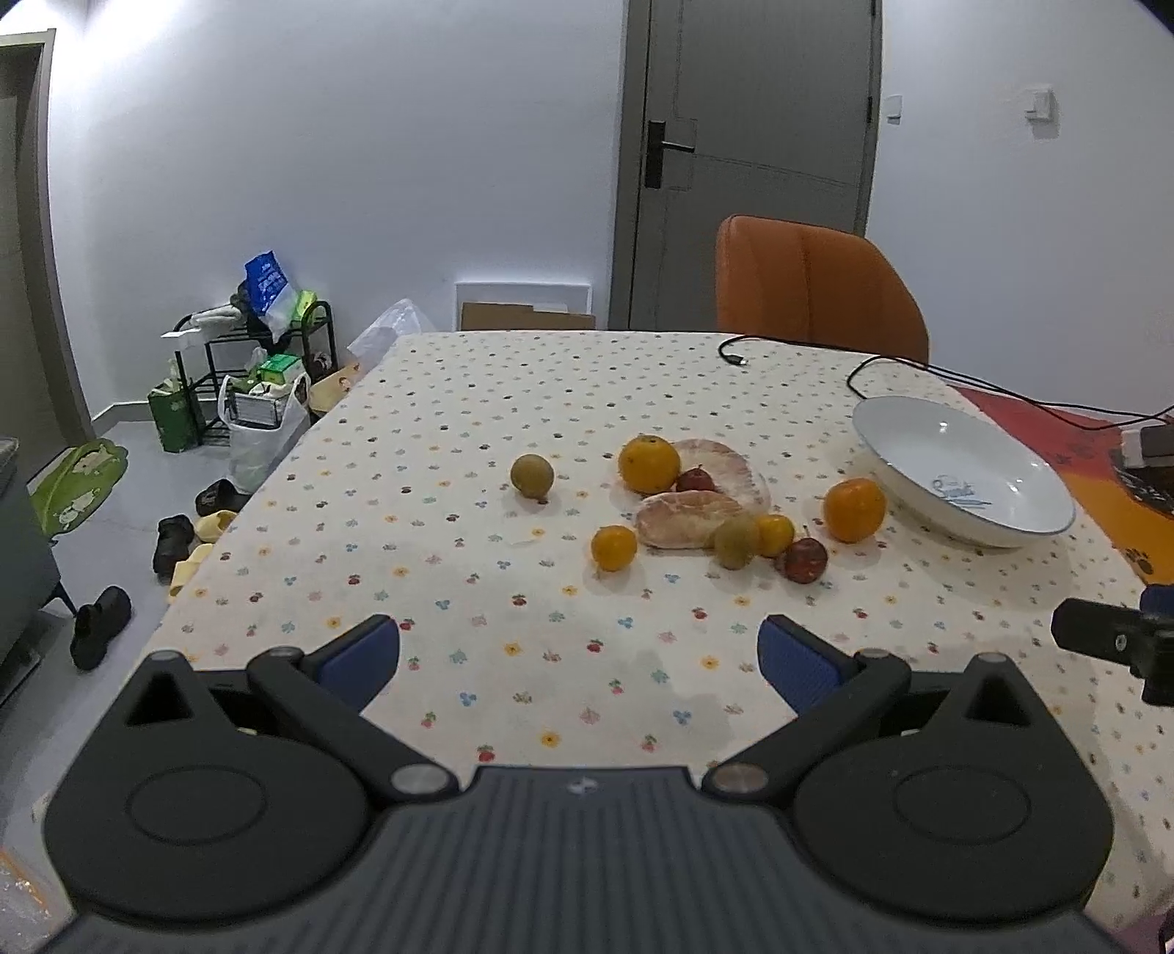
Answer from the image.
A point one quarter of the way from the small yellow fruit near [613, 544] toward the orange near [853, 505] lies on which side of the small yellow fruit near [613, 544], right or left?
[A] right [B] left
A
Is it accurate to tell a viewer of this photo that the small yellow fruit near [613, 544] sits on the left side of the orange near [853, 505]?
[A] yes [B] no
A
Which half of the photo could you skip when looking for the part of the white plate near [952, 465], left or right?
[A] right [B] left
B
